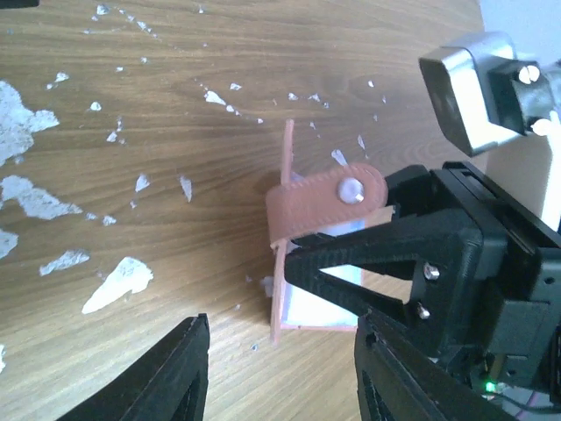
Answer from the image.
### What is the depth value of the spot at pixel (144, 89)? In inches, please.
7.2 inches

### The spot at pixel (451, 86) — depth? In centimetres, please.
12.7 centimetres

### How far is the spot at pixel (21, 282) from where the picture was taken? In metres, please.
0.141 metres

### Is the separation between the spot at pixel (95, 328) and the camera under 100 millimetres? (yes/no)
No

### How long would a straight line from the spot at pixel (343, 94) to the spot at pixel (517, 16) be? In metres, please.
0.451 metres

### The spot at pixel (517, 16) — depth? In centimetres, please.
53.2 centimetres

